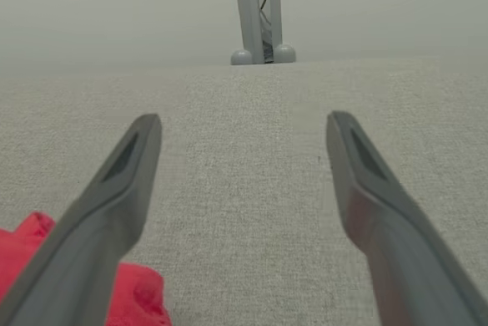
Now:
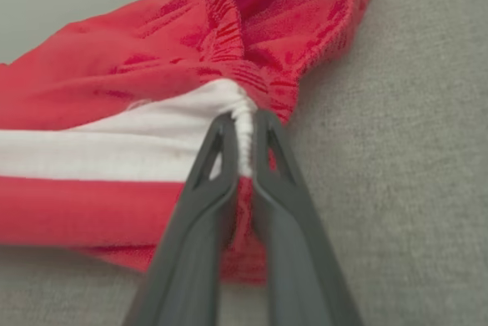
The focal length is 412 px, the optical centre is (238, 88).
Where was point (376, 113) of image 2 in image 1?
[244, 155]
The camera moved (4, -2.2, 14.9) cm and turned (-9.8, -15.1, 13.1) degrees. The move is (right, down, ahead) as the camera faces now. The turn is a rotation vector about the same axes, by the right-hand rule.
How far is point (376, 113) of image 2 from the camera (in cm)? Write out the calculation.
Match in image 1: (244, 155)
Lens distortion: small
Corrected for the turn = (244, 155) rotated by (9.8, 15.1, -13.1) degrees = (362, 70)
Disparity in y = 70 − 113 = -43 px
Pixels from centre = 70 − 88 = -18 px
Depth = (focal length × move down − pixels from centre × move ahead) ÷ disparity = (412 × (-2.2) − (-18) × 14.9) ÷ (-43) = (-906.4 − (-268.2)) ÷ (-43) = -638.2 ÷ (-43) = 14.8 cm
